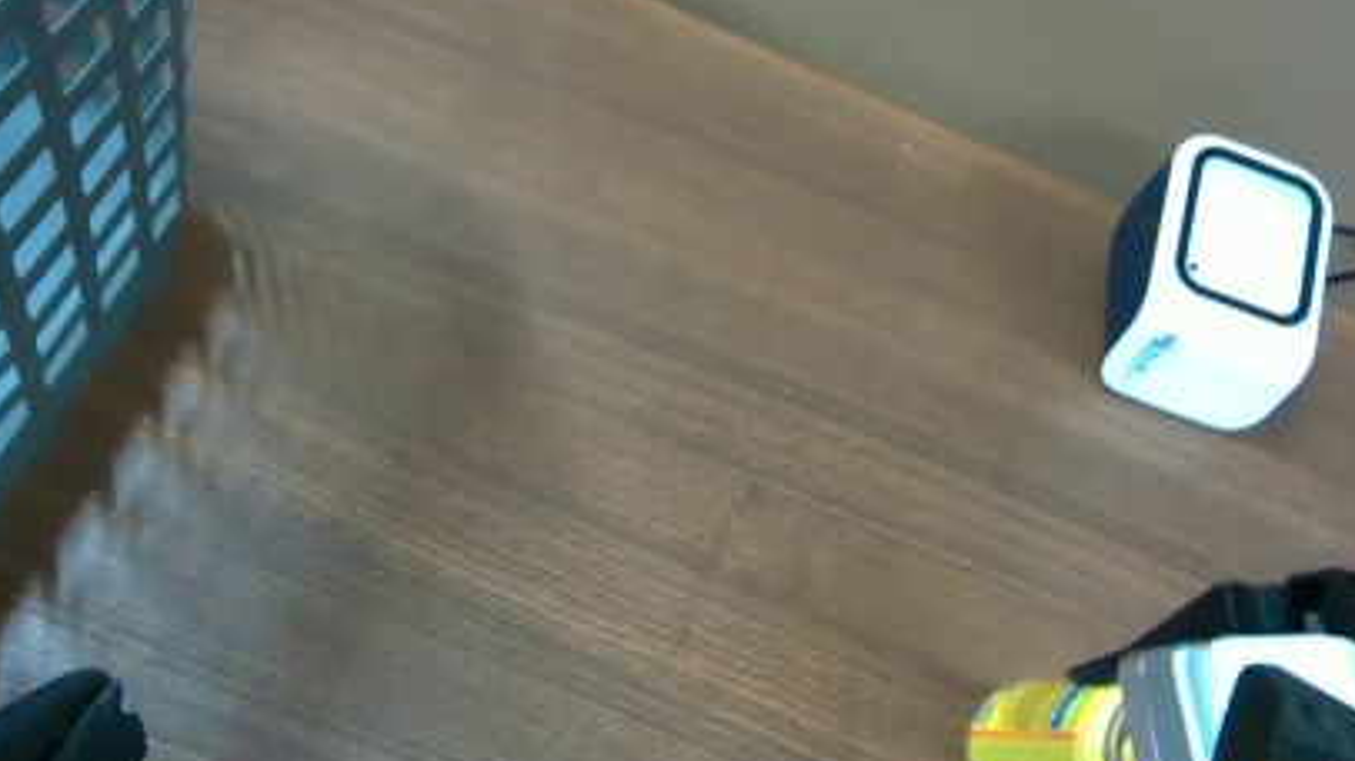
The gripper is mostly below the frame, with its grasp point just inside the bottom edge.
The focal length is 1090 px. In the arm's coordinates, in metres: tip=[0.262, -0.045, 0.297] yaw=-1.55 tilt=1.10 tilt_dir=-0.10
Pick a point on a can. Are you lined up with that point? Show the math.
Can: at (1052, 759)
Where the gripper would land if it went straight down: below the picture
Error right in the picture ≈ 0.192 m
Error up in the picture ≈ 0.073 m
Picture right, in the arm's axes = (cos(yaw), sin(yaw)) = (cos(-1.55), sin(-1.55)) = (0.021, -1.000)
Picture up, in the arm's axes = (-sin(yaw), cos(yaw)) = (1.000, 0.021)
Move = error right × picture right + error up × picture up = 0.192 × (0.021, -1.000) + 0.073 × (1.000, 0.021) = (0.077, -0.190) m
Goal = tip + move = (0.262, -0.045) + (0.077, -0.190) = (0.339, -0.235) m
Length of the move = √(0.077² + (-0.190)²) = 0.205 m
Lined up (within 0.02 m)? 0.205 ≥ 0.02, so no
